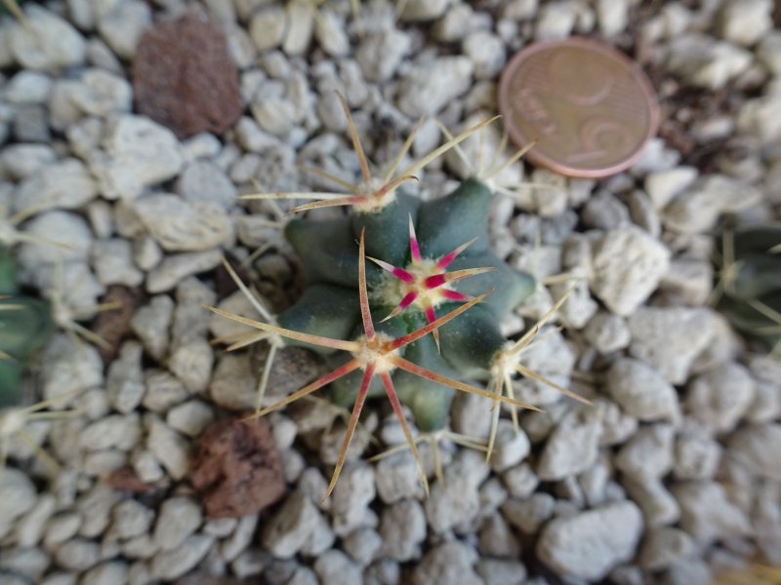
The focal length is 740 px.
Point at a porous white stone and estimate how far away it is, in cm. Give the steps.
Location: (184, 222)
Endpoints: (133, 208), (231, 234)
Apparent size = √((231 − 133)² + (234 − 208)²) = 101 px
Actual size ≈ 1.1 cm
Distance from the camera = focal length × actual size / apparent size = 740 × 1.1 / 101 = 8.1 cm
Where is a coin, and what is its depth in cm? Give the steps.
Location: (577, 106)
Endpoints: (503, 77), (651, 136)
Apparent size = √((651 − 503)² + (136 − 77)²) = 159 px
Actual size ≈ 2.0 cm
Distance from the camera = focal length × actual size / apparent size = 740 × 2.0 / 159 = 9.3 cm
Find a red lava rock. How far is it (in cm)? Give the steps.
Location: (186, 77)
Endpoints: (164, 22), (211, 132)
Apparent size = √((211 − 164)² + (132 − 22)²) = 120 px
Actual size ≈ 1.3 cm
Distance from the camera = focal length × actual size / apparent size = 740 × 1.3 / 120 = 8.0 cm
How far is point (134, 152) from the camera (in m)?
0.079
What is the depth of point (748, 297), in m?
0.092
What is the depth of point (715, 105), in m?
0.100
